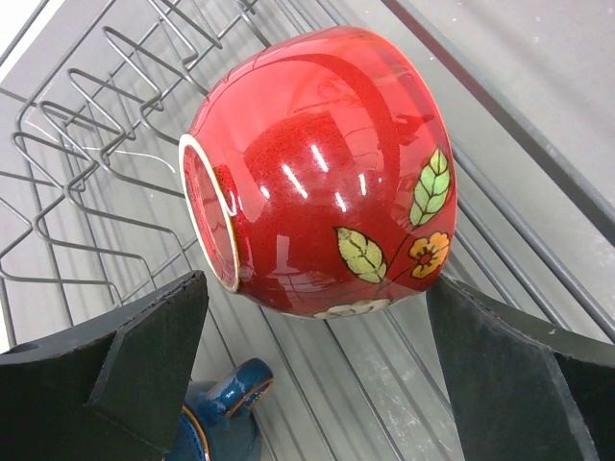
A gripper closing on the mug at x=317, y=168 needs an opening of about 0.083 meters.
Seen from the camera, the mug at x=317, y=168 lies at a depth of 0.094 meters.
